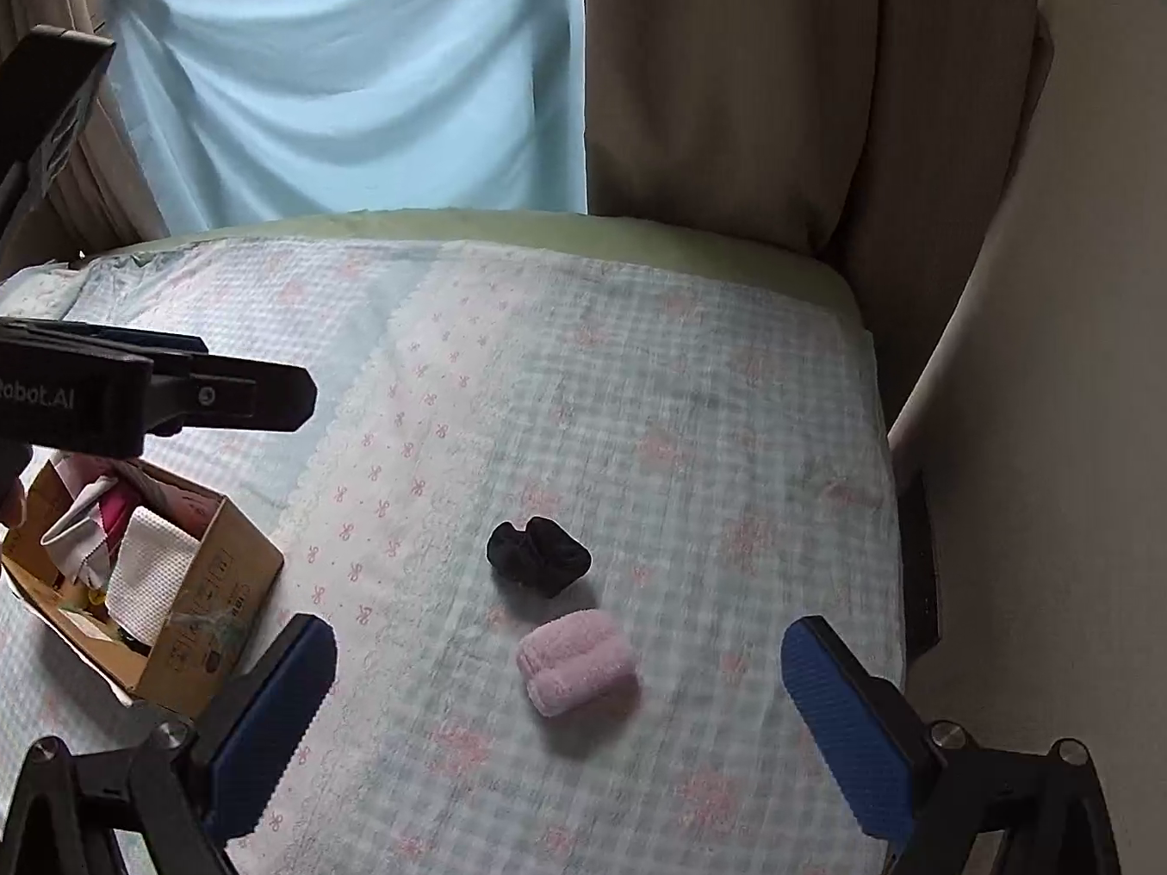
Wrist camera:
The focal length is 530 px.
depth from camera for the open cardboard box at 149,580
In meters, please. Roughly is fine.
About 0.34 m.
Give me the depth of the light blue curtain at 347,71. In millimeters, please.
About 741 mm.
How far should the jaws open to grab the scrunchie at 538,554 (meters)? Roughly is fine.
roughly 0.05 m
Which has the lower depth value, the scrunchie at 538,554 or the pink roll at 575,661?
The closer one is the pink roll.
